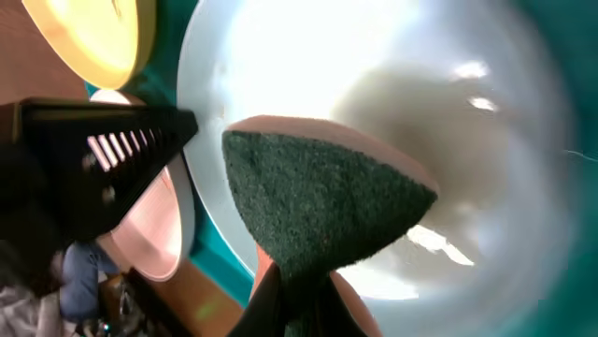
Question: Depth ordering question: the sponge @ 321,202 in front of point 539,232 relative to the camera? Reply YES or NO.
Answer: YES

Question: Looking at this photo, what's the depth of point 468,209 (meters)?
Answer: 0.119 m

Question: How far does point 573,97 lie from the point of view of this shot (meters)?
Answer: 0.090 m

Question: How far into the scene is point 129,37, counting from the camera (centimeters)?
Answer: 23.2 cm

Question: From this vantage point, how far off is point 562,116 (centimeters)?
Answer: 9.2 cm

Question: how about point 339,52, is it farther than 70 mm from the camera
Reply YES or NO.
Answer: YES

